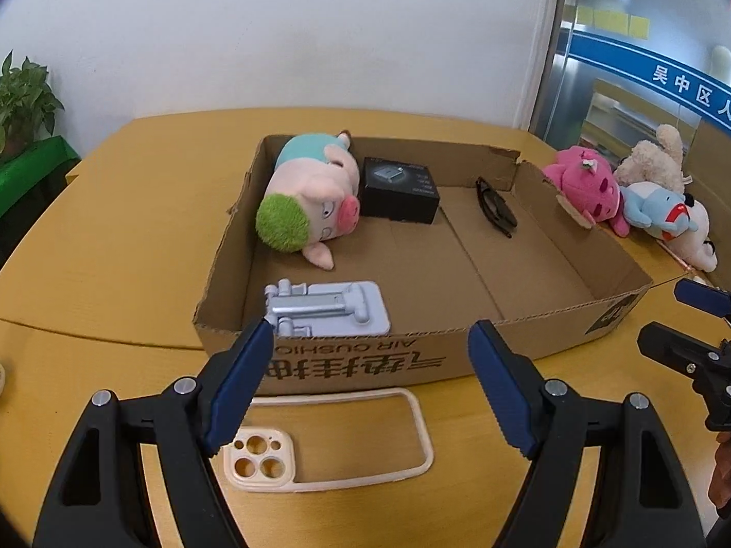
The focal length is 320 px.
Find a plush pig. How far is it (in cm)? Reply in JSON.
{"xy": [311, 204], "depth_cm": 29.9}
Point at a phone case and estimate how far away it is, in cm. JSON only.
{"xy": [327, 440], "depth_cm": 19.4}
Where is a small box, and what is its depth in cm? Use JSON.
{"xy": [400, 189], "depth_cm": 40.0}
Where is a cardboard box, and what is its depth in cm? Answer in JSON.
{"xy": [419, 358], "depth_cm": 20.3}
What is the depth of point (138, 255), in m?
0.307
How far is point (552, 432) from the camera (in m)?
0.054
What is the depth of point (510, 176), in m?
0.533
